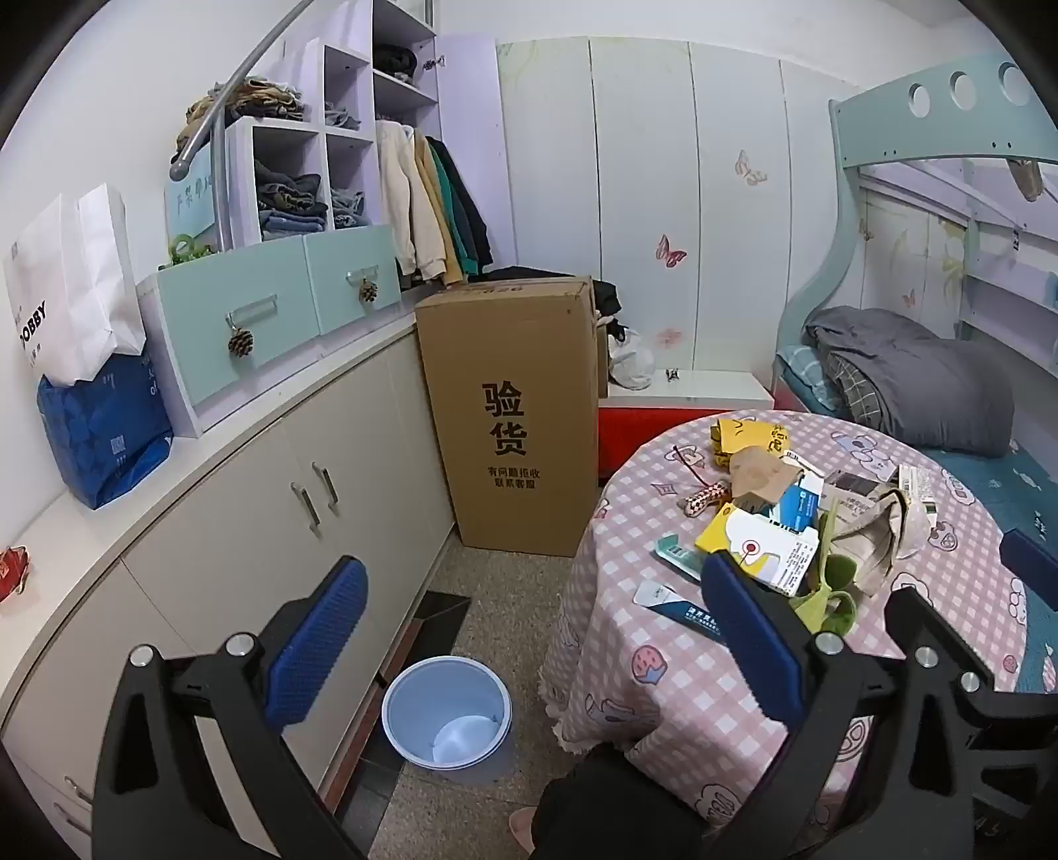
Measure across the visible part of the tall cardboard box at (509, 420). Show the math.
Actual size: about 45.8 cm
Endpoints: (435, 427), (596, 413)
Size in the image = sqrt((596 - 435)^2 + (427 - 413)^2) = 162 px
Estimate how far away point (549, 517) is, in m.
1.248
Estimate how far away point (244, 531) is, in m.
0.520
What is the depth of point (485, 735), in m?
0.768
